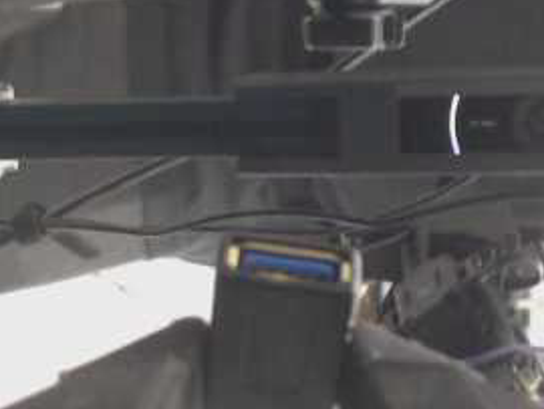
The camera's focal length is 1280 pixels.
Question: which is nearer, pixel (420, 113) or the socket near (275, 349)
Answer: the socket near (275, 349)

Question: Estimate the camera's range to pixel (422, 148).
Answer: 45.2 centimetres

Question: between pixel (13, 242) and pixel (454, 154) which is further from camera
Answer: pixel (13, 242)

